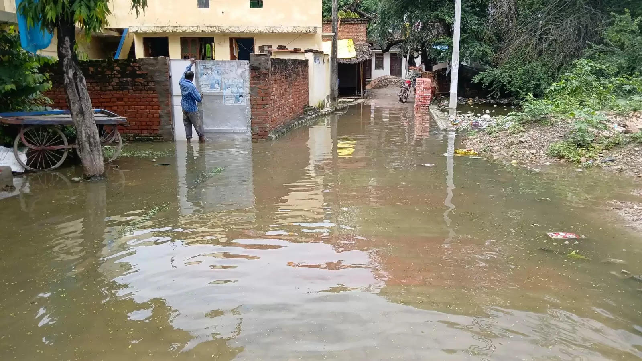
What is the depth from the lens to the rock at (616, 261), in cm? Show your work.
Edge pixels: (603, 260), (626, 263)
Physical size across the view ~ 20.4 cm
Size in the image = sqrt((626 - 603)**2 + (263 - 260)**2) = 23 px
Focal length ~ 470 px
Distance from the camera = focal length * physical size / size in the image = 470 * 20.4 / 23 = 416.9 cm
